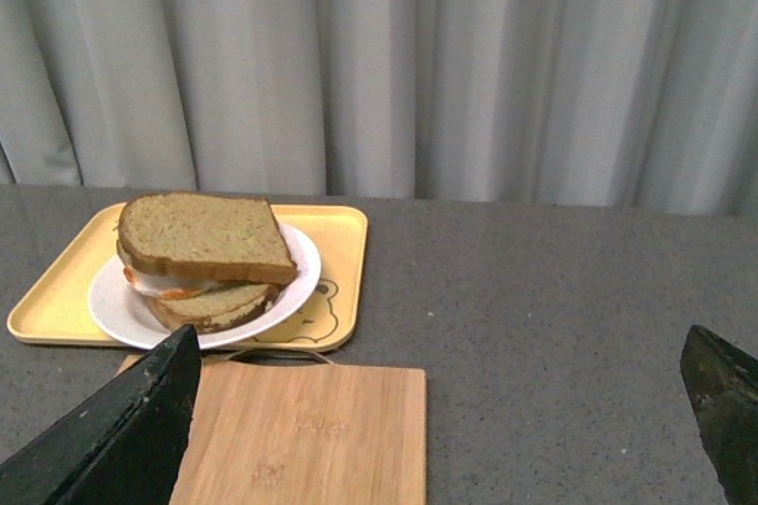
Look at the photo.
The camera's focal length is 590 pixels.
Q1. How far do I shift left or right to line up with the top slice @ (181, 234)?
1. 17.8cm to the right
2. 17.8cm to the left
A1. 2

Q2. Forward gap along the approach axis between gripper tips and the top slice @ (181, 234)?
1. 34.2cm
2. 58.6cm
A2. 1

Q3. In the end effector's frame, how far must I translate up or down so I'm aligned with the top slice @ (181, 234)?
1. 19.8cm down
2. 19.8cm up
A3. 1

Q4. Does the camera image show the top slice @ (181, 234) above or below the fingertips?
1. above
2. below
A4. 1

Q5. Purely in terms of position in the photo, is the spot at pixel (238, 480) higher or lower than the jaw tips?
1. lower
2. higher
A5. 1

